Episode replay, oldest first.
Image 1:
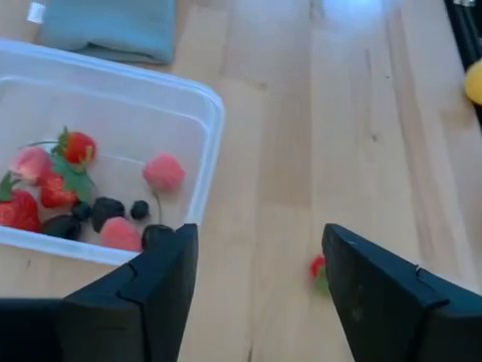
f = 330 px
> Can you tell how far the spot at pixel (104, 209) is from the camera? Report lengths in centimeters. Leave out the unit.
23.1
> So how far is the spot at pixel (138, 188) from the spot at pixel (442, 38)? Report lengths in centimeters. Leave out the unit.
41.5
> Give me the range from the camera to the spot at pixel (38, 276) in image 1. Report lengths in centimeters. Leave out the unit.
22.1
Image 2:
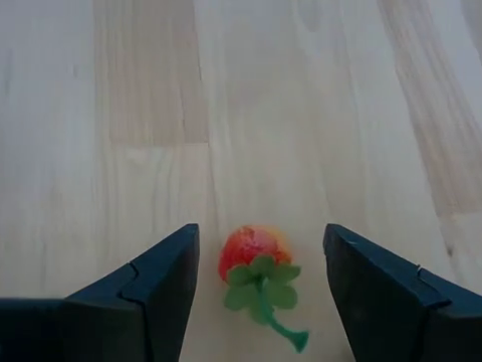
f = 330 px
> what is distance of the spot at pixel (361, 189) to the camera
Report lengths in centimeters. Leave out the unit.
14.2
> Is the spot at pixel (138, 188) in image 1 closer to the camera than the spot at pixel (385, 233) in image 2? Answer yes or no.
no
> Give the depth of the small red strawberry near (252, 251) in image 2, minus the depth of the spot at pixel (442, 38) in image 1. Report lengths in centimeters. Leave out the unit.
-30.5
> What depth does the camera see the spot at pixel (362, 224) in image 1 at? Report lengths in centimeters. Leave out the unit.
28.1
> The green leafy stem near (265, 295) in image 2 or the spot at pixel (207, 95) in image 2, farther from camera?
spot at pixel (207, 95) in image 2
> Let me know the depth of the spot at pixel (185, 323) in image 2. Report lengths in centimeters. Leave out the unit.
8.9
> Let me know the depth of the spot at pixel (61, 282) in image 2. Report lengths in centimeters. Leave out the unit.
11.6
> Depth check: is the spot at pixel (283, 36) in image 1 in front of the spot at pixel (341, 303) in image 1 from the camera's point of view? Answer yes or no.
no
